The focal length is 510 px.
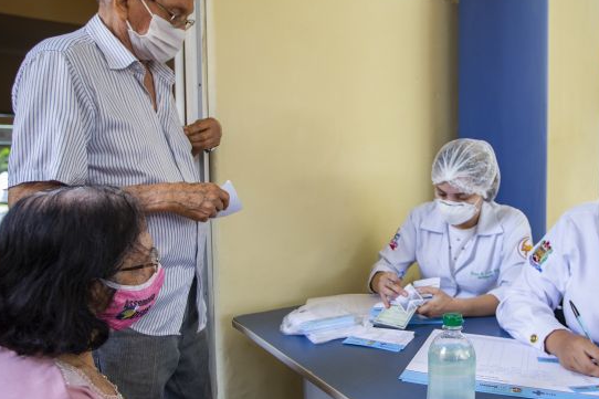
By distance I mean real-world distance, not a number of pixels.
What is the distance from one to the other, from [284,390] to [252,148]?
3.38 feet

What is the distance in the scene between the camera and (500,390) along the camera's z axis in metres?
1.16

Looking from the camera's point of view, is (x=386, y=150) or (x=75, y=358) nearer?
(x=75, y=358)

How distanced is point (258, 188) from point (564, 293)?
1153mm

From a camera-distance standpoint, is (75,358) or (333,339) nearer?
(75,358)

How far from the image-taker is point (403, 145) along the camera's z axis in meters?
2.42

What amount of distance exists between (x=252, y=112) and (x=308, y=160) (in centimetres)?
32

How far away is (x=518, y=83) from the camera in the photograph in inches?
88.4

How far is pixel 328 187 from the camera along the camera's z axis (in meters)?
2.20

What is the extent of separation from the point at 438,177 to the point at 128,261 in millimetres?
1290

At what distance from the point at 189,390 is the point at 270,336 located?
0.95ft

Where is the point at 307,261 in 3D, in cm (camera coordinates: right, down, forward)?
(4, 26, 218)

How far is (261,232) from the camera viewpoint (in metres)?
2.05

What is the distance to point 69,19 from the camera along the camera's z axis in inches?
151

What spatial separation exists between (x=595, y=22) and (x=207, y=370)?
231 cm

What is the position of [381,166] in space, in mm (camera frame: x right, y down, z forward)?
(388, -156, 2356)

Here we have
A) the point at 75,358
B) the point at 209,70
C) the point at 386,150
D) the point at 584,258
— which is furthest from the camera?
the point at 386,150

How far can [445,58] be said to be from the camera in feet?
8.36

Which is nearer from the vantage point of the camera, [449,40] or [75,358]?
[75,358]

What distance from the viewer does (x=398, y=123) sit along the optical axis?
239 cm

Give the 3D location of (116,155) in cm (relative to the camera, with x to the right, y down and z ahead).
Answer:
(-46, -11, 133)

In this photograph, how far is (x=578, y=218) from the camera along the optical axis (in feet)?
4.87

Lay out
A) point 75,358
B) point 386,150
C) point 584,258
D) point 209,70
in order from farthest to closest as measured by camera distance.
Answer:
point 386,150 → point 209,70 → point 584,258 → point 75,358
